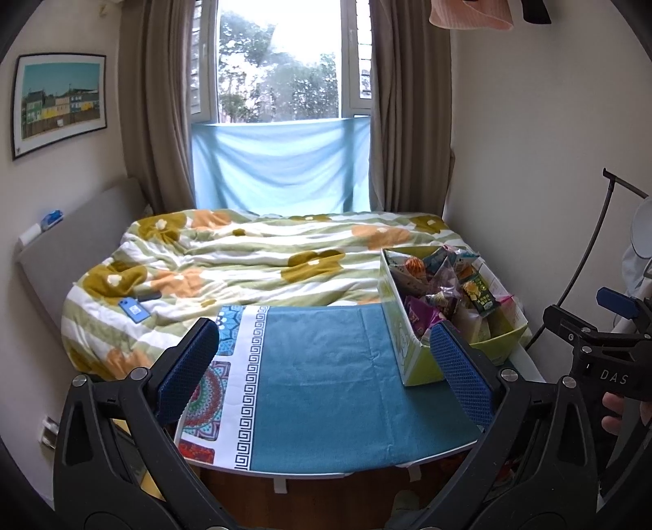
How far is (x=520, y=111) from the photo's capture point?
2.354 feet

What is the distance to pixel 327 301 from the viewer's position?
842 millimetres

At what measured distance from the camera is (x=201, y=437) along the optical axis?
28.9 centimetres

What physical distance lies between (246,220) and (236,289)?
60.2 cm

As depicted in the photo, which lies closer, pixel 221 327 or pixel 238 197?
pixel 221 327

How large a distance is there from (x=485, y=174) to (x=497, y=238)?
341 mm

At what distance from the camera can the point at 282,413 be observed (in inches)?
13.86

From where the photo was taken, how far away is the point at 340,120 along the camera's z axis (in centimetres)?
146.1

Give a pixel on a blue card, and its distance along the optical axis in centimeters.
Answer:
(133,310), 72.7 centimeters

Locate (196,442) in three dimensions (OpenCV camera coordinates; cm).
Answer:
(-21.3, 31.7, 27.9)

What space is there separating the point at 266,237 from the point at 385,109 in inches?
38.37

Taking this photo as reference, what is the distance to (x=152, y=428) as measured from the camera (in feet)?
0.138

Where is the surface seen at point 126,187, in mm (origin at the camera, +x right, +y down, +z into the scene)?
(-1246, -386, 1172)

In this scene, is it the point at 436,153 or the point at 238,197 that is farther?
the point at 238,197

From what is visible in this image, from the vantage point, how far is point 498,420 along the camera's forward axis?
0.045 m

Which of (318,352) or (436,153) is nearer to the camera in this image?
(318,352)

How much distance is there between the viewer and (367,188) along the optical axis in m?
1.691

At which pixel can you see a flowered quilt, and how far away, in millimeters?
[253,260], 1070 millimeters

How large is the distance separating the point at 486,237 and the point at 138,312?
5.399 ft
